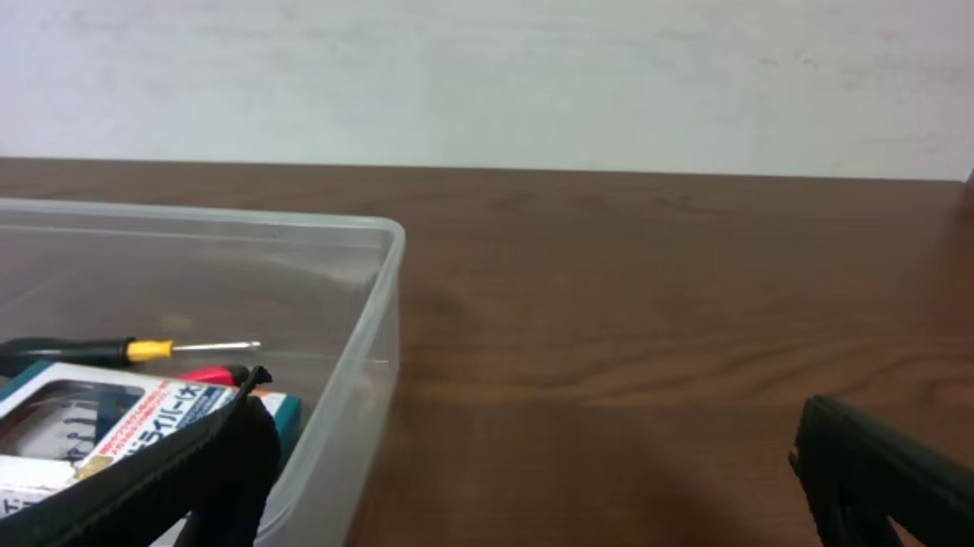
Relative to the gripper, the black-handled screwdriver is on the left.
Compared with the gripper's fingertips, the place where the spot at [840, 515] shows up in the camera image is lower.
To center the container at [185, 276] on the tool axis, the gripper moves 20.1 centimeters to the left and 7.6 centimeters down.
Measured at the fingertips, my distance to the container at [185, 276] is 29.5 centimeters.
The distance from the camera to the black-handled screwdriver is 31.1 centimeters.
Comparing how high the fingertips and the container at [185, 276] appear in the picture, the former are lower.
